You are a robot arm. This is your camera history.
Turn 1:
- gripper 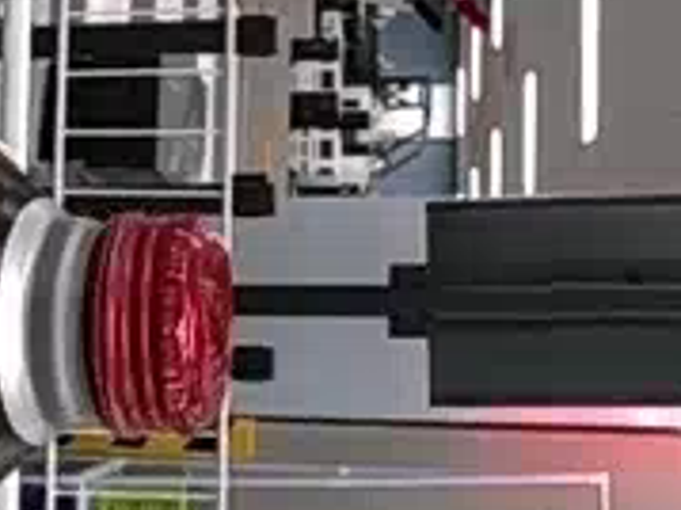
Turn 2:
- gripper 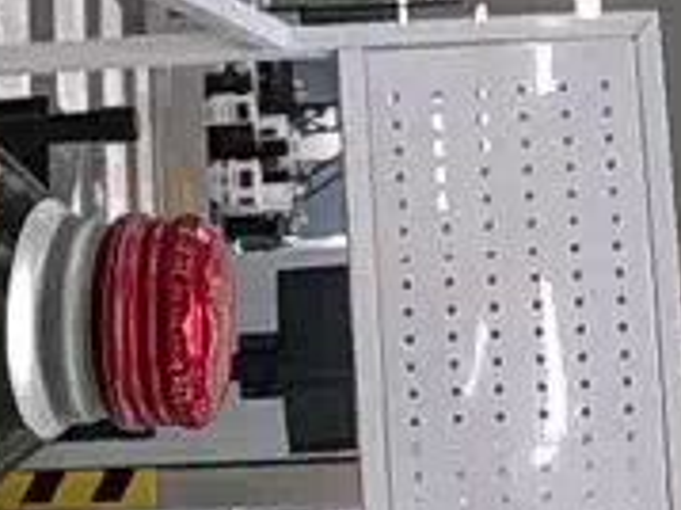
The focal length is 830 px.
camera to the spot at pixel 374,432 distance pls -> 48 cm
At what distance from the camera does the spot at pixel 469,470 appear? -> 48 cm
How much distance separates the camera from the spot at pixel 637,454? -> 49 cm
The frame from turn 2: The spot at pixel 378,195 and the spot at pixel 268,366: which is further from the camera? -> The spot at pixel 268,366
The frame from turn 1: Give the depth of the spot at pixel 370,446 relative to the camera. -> 196 cm
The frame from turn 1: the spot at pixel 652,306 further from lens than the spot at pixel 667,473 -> No
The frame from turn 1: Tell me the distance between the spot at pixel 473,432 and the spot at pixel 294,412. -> 43 cm
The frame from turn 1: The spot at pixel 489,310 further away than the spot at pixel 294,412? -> No
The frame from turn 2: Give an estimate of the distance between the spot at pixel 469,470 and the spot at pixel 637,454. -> 10 cm
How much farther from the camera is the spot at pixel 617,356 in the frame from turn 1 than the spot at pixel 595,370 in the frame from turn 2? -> 77 cm
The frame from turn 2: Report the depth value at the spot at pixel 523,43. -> 51 cm
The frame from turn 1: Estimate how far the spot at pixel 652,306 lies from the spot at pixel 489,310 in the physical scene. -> 23 cm
